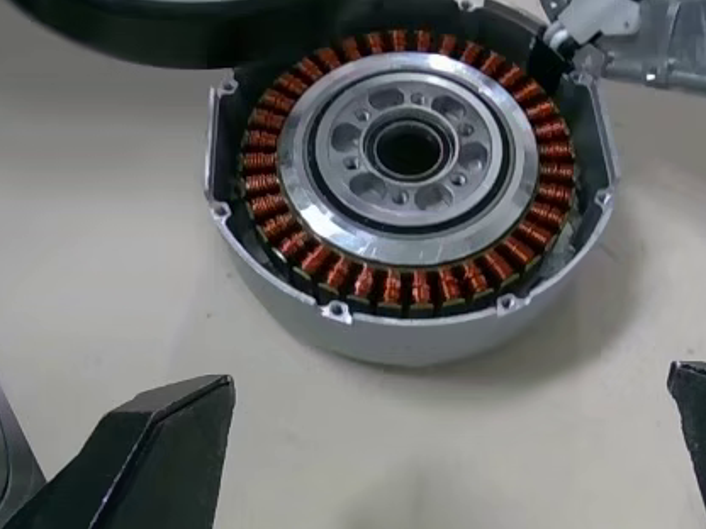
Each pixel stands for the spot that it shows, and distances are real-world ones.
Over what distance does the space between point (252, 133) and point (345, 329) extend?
0.054 meters

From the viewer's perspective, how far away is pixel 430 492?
0.471 feet

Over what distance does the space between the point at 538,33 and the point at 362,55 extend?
1.71 inches

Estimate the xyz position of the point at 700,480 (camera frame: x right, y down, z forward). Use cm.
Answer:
(4.9, 3.1, 9.1)

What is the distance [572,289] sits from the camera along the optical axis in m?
0.166

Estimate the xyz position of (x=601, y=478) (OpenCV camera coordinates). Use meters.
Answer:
(0.055, 0.047, 0.143)

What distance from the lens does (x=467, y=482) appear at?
14.4 cm

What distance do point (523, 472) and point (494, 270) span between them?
1.79 inches

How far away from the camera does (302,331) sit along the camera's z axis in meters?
0.156

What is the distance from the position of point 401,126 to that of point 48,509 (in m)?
0.121

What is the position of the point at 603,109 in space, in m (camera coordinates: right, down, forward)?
(0.058, -0.036, 0.156)

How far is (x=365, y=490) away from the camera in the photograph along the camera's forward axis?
0.144 meters

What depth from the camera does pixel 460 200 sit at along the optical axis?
0.497 ft

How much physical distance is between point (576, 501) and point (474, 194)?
0.071m

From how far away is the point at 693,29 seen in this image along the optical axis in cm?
13.9

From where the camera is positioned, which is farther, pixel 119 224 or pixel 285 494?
pixel 119 224

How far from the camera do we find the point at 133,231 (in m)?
0.179

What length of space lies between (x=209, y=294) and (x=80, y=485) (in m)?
0.106

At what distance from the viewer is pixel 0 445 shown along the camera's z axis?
0.311 meters
